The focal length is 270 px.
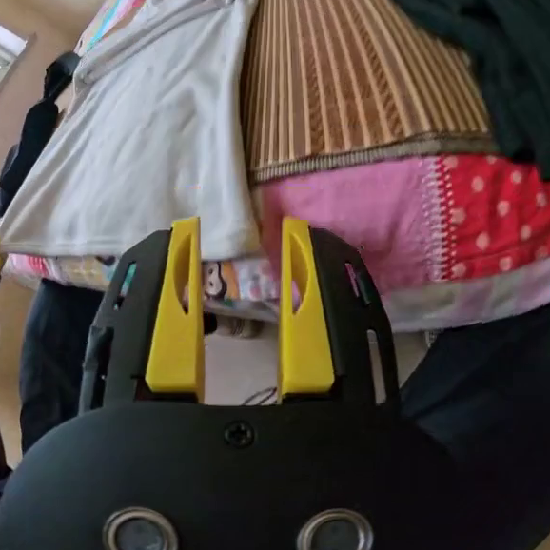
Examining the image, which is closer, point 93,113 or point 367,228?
point 367,228

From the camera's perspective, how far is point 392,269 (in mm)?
193

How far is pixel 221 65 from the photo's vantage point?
275mm

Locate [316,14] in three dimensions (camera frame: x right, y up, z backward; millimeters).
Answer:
(65, 320, -231)

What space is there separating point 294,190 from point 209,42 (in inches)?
12.48

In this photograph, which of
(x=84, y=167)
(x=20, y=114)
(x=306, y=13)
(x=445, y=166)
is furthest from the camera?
(x=20, y=114)

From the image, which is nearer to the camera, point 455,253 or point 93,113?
point 455,253

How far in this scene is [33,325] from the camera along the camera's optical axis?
0.45 metres

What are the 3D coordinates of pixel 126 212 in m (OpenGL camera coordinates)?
(-0.185, 0.073, -0.291)

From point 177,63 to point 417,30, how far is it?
0.35 m

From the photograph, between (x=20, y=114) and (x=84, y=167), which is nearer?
(x=84, y=167)

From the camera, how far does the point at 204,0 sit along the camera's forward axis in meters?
0.33

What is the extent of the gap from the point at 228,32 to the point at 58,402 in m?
0.75

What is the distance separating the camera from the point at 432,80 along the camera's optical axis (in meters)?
0.17

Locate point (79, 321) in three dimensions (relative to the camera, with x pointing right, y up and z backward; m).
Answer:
(-0.430, -0.120, -0.495)

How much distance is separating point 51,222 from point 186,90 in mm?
355

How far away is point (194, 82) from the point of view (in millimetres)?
287

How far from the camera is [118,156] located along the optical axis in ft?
1.05

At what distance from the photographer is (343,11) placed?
0.22m

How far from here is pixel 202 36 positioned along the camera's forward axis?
1.007 ft

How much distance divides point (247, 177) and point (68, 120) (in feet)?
1.99

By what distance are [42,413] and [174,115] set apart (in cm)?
61.2

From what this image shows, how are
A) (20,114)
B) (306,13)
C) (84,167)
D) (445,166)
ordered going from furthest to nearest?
(20,114) > (84,167) > (306,13) > (445,166)
